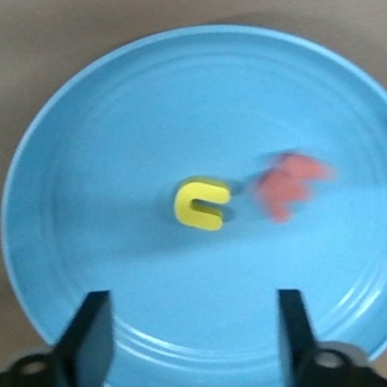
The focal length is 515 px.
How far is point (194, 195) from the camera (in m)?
0.24
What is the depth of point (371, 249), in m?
0.25
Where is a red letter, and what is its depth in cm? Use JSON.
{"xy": [289, 182], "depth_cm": 24.1}
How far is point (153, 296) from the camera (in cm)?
25.8
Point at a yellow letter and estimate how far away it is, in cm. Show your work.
Pixel: (195, 202)
Edge pixels: (195, 227), (207, 178)
Size in pixels = √((207 - 195)² + (227 - 178)²) = 50 px
True size ≈ 2.4 cm
Distance from the camera = focal length × true size / size in pixels = 515 × 2.4 / 50 = 24.7 cm
